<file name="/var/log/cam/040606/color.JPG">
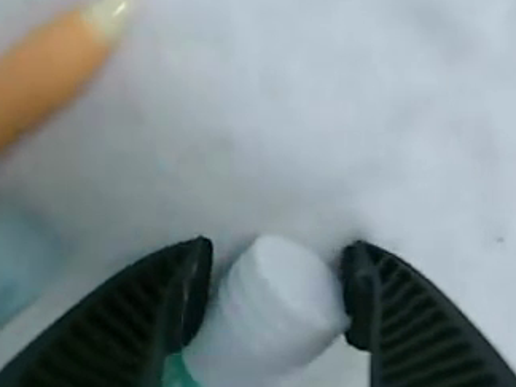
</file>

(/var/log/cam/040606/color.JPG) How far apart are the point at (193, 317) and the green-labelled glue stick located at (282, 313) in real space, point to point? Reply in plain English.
Straight-line distance, the point at (193, 317) to the green-labelled glue stick located at (282, 313): 1.5 cm.
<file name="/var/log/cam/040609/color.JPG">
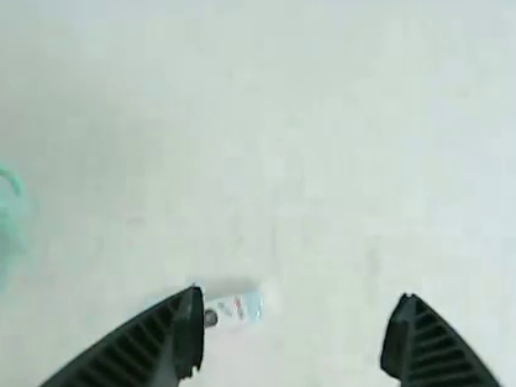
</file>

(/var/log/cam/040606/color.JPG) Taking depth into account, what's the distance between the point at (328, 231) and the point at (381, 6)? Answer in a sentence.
As the crow flies, the point at (328, 231) to the point at (381, 6) is 4.5 cm.
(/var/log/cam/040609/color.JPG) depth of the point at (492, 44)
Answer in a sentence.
The distance from the camera to the point at (492, 44) is 31.7 cm.
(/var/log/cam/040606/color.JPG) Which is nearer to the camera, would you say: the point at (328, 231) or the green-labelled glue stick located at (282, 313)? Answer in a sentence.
In the depth comparison of the point at (328, 231) and the green-labelled glue stick located at (282, 313), the closer one is the green-labelled glue stick located at (282, 313).
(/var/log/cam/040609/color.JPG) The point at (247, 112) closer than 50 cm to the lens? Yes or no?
Yes
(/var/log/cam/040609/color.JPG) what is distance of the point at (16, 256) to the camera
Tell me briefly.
The point at (16, 256) sits 29.7 cm from the camera.
